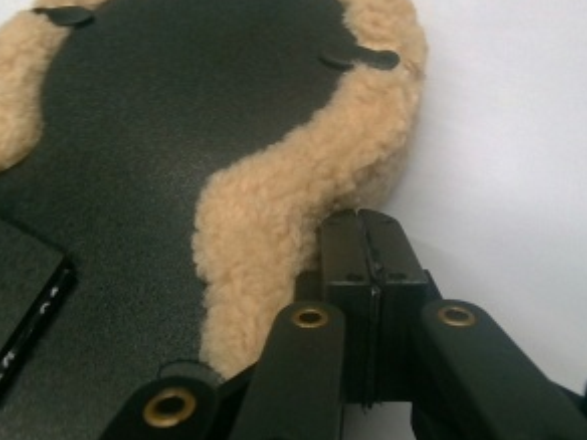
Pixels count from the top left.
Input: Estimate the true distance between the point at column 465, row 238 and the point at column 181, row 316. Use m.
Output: Approximately 0.079 m
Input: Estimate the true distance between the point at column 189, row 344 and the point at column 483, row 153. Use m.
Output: Approximately 0.102 m
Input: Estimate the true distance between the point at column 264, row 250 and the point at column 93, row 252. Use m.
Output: Approximately 0.042 m
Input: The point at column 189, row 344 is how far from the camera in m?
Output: Approximately 0.095 m
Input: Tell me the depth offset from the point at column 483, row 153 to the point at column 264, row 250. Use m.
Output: Approximately -0.034 m
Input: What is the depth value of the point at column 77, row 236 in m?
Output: Approximately 0.111 m
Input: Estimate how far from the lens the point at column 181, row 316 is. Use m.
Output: Approximately 0.098 m
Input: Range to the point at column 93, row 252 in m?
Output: Approximately 0.107 m
